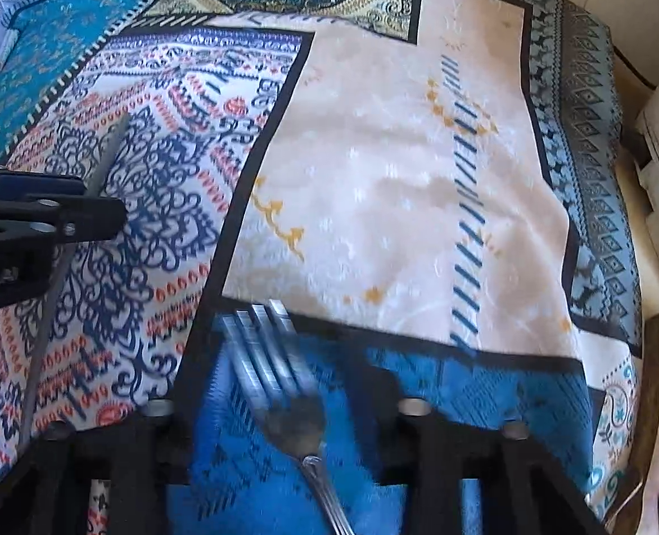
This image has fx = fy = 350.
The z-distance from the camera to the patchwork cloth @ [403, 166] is 16.3 cm.
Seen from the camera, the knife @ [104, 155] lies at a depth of 15.1 cm.
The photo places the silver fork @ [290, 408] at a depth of 11.4 cm.
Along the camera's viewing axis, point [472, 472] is 6.7 cm out.
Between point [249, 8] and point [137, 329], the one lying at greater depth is point [249, 8].
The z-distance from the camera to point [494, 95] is 20.4 cm.
